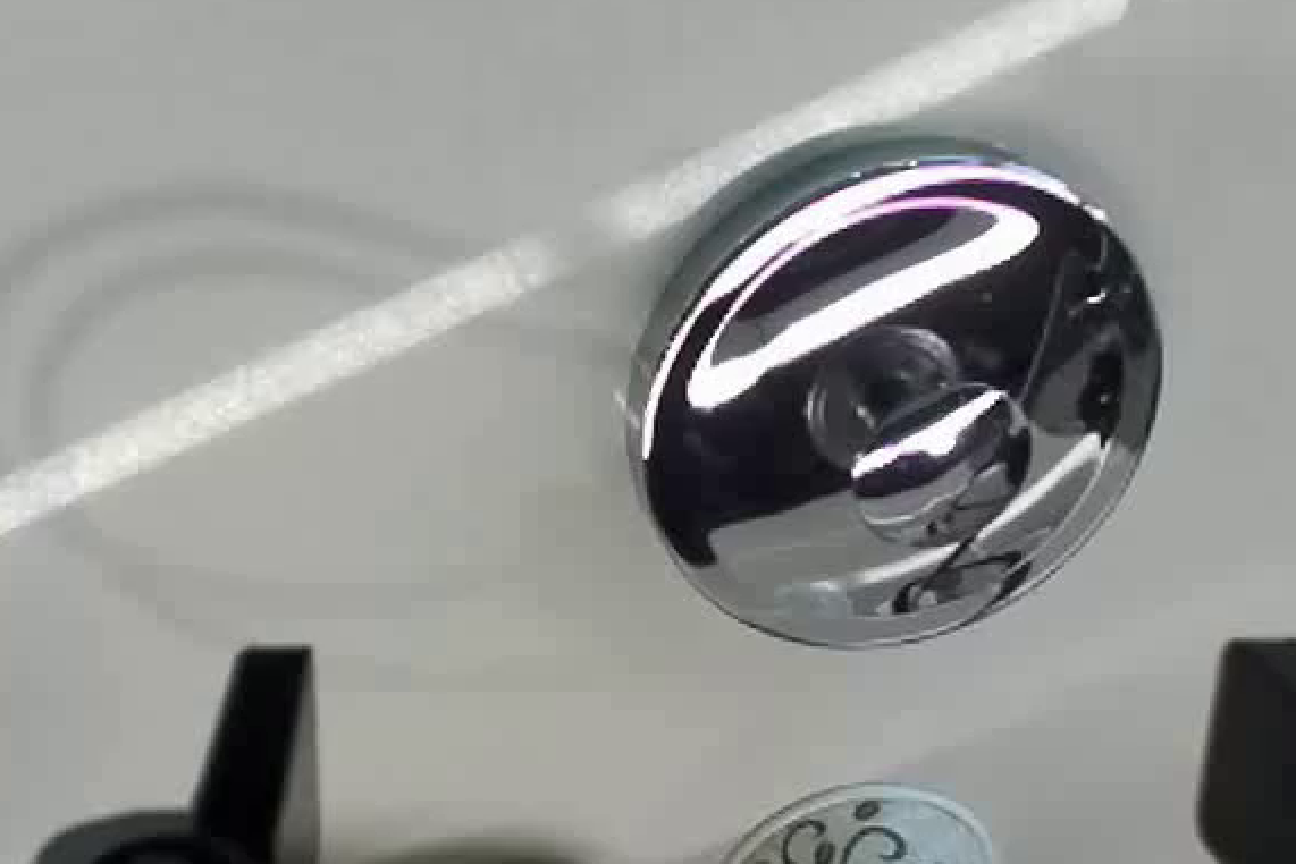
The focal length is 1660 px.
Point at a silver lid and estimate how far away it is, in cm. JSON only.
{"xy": [895, 382], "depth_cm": 38.9}
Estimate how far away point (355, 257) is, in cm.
37.6
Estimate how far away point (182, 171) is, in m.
0.36
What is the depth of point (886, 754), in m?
0.46
